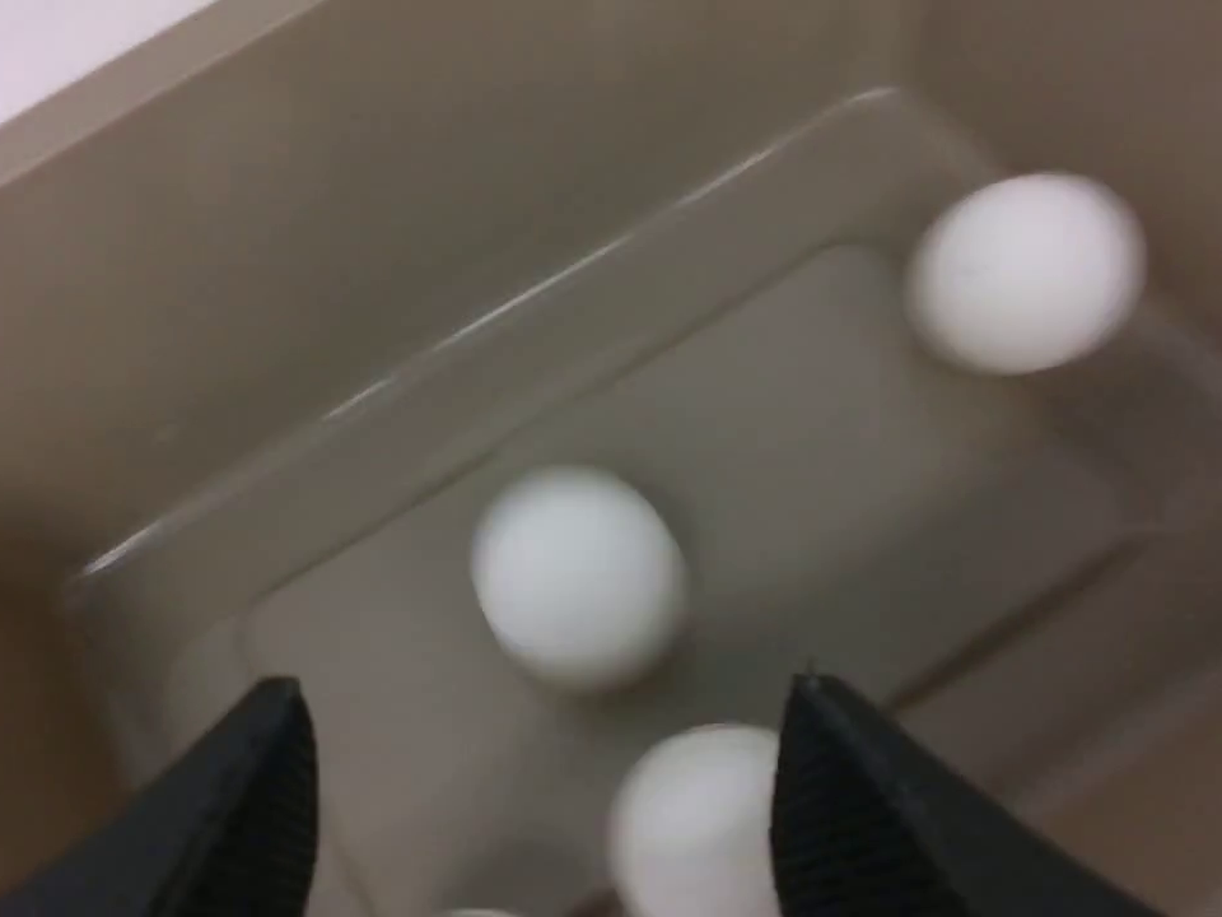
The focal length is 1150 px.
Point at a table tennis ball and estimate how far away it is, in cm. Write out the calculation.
Pixel: (1030, 256)
Opposite edges: (1026, 176), (1026, 372)
Apparent size = 372 - 176 = 196 px
Real size ≈ 4.0 cm
Distance from the camera = focal length × real size / apparent size = 1150 × 4.0 / 196 = 23.5 cm
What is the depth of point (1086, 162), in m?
0.256
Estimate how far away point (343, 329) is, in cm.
26.2
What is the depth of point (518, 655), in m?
0.224
